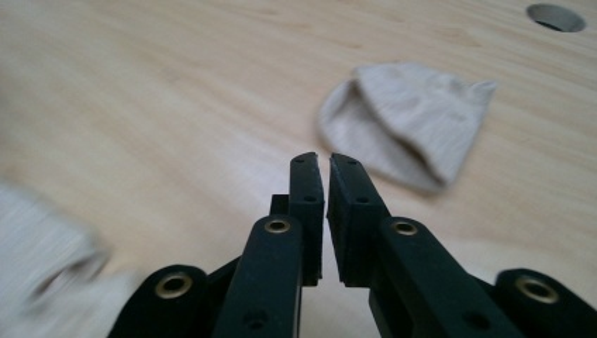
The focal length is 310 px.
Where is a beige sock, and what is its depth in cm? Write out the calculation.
Location: (400, 116)
Endpoints: (334, 90), (472, 142)
Size in the image = sqrt((472 - 334)**2 + (142 - 90)**2) = 147 px
Actual size ~ 8.7 cm
Depth = focal length * actual size / size in the image = 310 * 8.7 / 147 = 18.3 cm
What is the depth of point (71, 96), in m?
0.20
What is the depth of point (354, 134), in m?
0.19
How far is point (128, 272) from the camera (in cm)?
13.9
